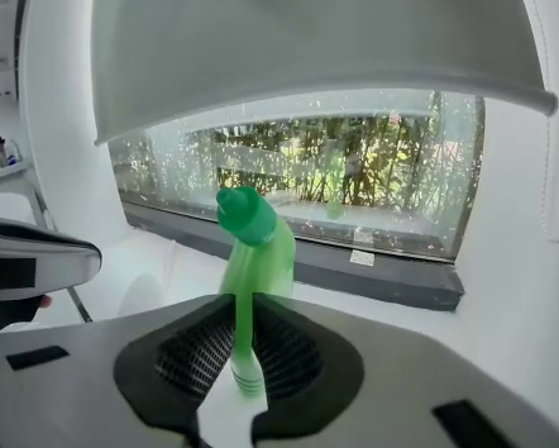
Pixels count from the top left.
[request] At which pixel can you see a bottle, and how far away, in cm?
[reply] (254, 246), 12.0 centimetres
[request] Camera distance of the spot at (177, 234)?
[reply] approx. 47.7 centimetres
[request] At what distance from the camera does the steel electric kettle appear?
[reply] not in the image
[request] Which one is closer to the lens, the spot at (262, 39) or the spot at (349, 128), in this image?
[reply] the spot at (262, 39)
